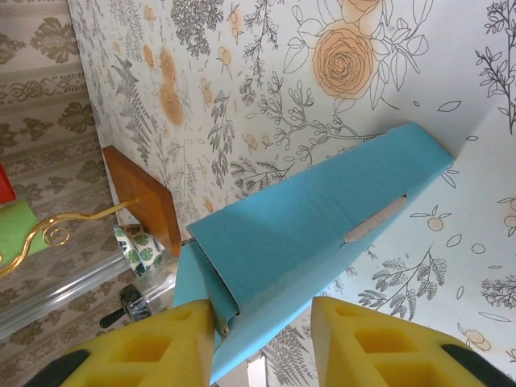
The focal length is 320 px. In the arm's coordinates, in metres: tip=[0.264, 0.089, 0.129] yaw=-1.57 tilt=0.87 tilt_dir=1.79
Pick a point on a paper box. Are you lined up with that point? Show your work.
Paper box: pixel (259, 257)
Going straight down, the gripper lands at: (264, 313)
Offset right in the image ≈ -0.005 m
Offset up in the image ≈ 0.018 m
Image right, in the arm's axes = (cos(yaw), sin(yaw)) = (cos(-1.57), sin(-1.57)) = (0.001, -1.000)
Image up, in the arm's axes = (-sin(yaw), cos(yaw)) = (1.000, 0.001)
Move = offset right * image right + offset up * image up = -0.005 * (0.001, -1.000) + 0.018 * (1.000, 0.001) = (0.018, 0.005) m
Goal = tip + move = (0.264, 0.089) + (0.018, 0.005) = (0.282, 0.094) m
Distance to move = sqrt(0.018^2 + 0.005^2) = 0.019 m
Lined up (within 0.02 m)? 0.019 < 0.02, so yes
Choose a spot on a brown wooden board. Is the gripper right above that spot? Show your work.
Brown wooden board: pixel (155, 210)
Going straight down, the gripper lands at: (264, 313)
Offset right in the image ≈ -0.347 m
Offset up in the image ≈ -0.205 m (measured parallel to the ground, though from here the point appears above the landing spot)
Image right, in the arm's axes = (cos(yaw), sin(yaw)) = (cos(-1.57), sin(-1.57)) = (0.001, -1.000)
Image up, in the arm's axes = (-sin(yaw), cos(yaw)) = (1.000, 0.001)
Move = offset right * image right + offset up * image up = -0.347 * (0.001, -1.000) + (-0.205) * (1.000, 0.001) = (-0.205, 0.347) m
Goal = tip + move = (0.264, 0.089) + (-0.205, 0.347) = (0.059, 0.436) m
Distance to move = sqrt((-0.205)^2 + 0.347^2) = 0.403 m
Lined up (within 0.02 m)? 0.403 >= 0.02, so no
